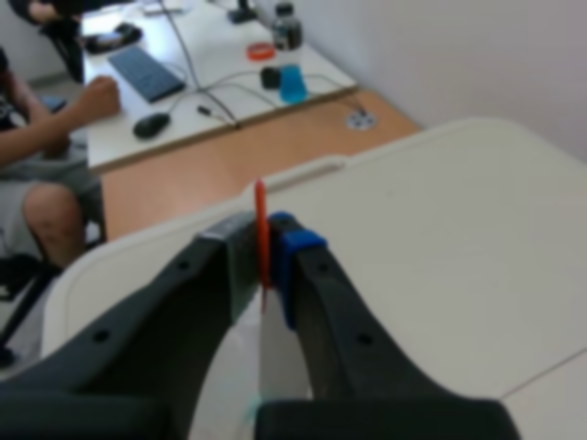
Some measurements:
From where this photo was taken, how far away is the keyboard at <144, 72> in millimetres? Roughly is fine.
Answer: Roughly 1070 mm.
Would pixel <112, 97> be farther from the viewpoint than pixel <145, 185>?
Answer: Yes.
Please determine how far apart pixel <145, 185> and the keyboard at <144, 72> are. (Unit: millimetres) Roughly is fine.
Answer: Just about 512 mm.
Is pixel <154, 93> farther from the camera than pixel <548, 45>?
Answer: Yes.
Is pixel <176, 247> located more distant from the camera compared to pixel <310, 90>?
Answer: No.
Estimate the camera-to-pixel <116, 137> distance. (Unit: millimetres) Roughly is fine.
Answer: The depth is 867 mm.
